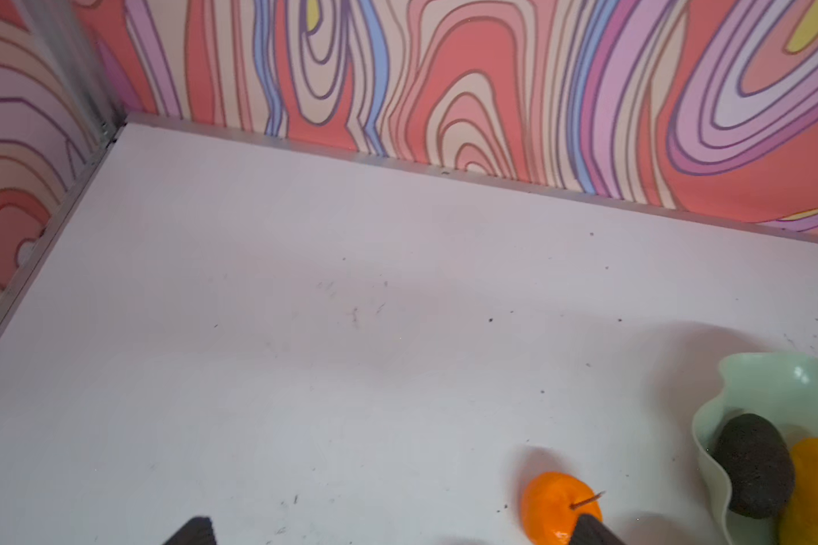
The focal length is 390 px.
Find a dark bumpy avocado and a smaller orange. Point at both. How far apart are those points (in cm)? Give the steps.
Dark bumpy avocado: pixel (752, 454), depth ~ 32.5 cm
Smaller orange: pixel (557, 497), depth ~ 29.7 cm
Gap across the image ~ 17.9 cm
Depth gap = 32.5 - 29.7 = 2.8 cm
Straight-line distance = sqrt(gap across the image**2 + depth gap**2) = sqrt(17.9**2 + 2.8**2) = 18.1 cm
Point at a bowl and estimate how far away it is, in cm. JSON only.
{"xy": [794, 404], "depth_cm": 36.7}
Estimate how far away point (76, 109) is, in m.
0.469
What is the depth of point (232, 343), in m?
0.363
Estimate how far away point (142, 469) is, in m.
0.307
